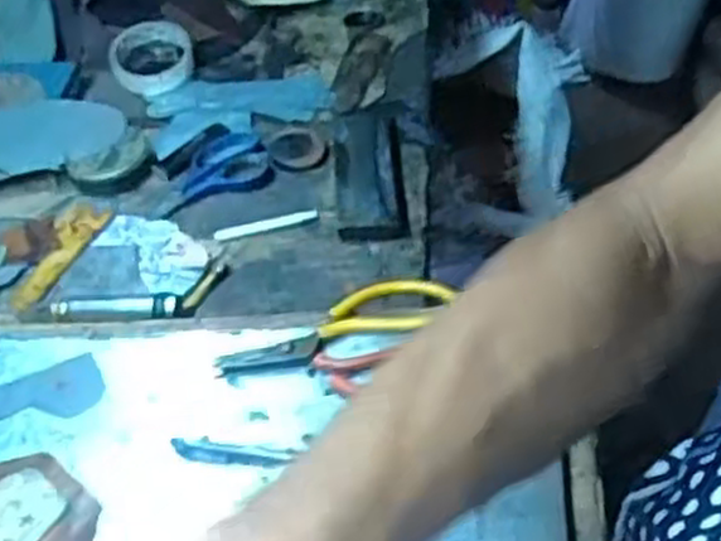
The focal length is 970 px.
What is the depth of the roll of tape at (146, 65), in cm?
102.4
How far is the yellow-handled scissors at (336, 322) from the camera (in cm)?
67.6
